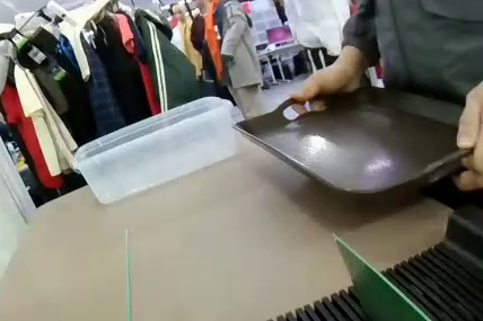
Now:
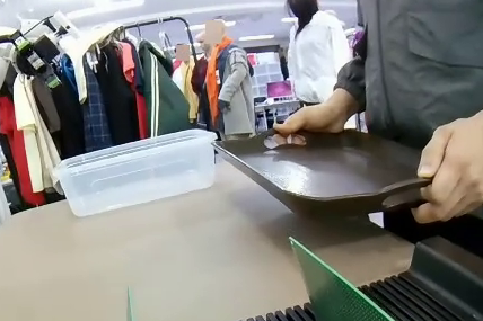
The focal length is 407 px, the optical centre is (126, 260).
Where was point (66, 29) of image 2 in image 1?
[61, 18]
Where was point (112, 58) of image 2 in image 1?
[109, 31]
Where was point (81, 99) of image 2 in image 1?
[85, 77]
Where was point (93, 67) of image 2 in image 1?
[91, 43]
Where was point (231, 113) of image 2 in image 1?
[236, 66]
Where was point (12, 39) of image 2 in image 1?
[10, 38]
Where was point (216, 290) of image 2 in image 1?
[258, 274]
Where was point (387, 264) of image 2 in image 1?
[421, 230]
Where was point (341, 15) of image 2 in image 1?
out of view
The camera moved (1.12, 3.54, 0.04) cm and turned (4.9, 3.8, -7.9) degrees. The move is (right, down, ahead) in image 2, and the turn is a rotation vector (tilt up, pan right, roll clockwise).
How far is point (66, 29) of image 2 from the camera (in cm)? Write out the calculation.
In image 1: (61, 18)
Lens distortion: too large to triangulate
Depth ≈ 76.7 cm
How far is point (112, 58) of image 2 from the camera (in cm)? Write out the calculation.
In image 1: (109, 31)
Lens distortion: too large to triangulate
Depth ≈ 180.7 cm
